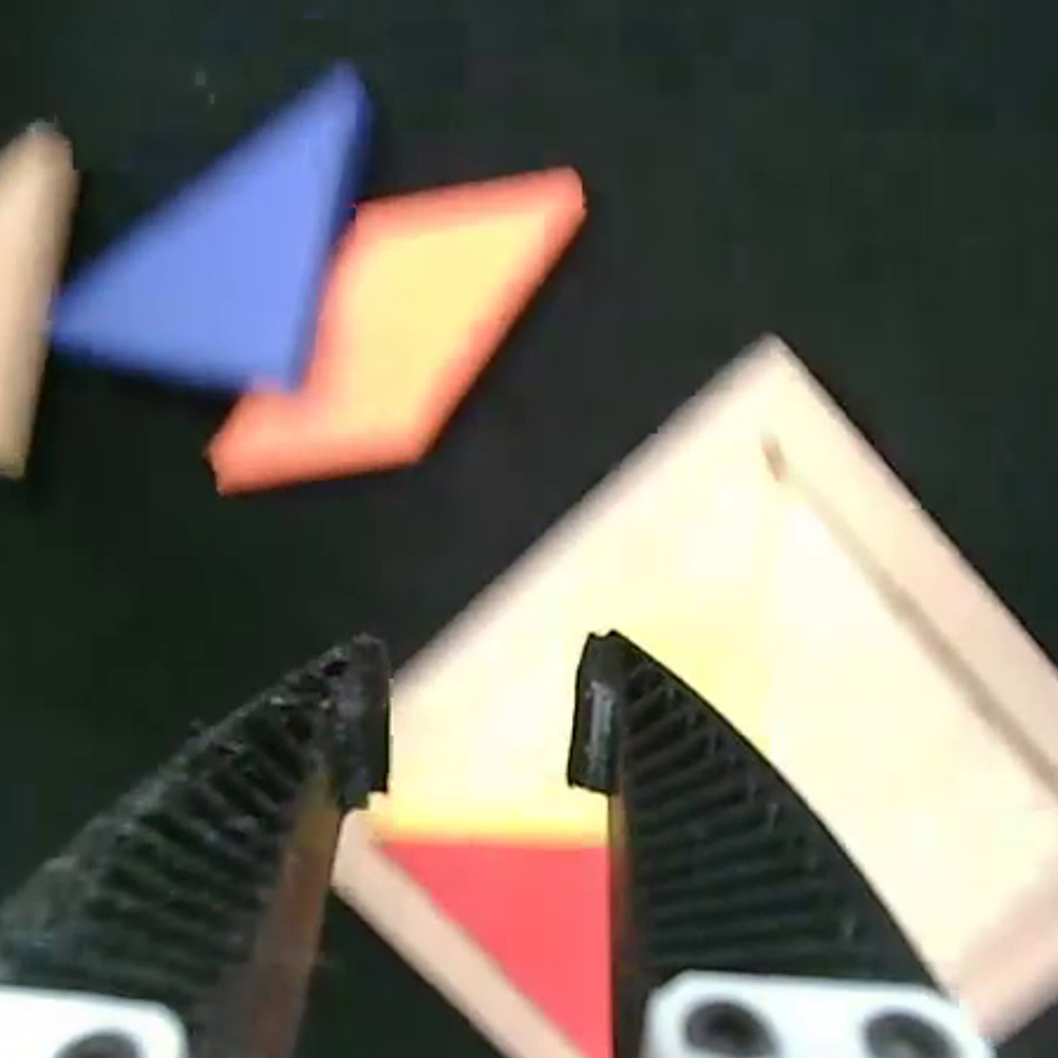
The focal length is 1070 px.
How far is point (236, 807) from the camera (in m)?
0.100
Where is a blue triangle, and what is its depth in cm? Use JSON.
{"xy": [225, 253], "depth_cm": 17.6}
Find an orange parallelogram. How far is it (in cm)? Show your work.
Pixel: (401, 335)
Opposite edges: (286, 485), (498, 179)
Size in pixels = √((498 - 286)² + (485 - 179)²) = 372 px
Physical size ≈ 6.4 cm
Distance = focal length × physical size / size in pixels = 1070 × 6.4 / 372 = 18.4 cm
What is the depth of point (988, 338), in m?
0.184
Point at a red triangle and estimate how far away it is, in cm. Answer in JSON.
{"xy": [526, 915], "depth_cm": 20.6}
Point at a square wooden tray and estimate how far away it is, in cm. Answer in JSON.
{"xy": [894, 665], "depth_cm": 19.7}
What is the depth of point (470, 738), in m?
0.199
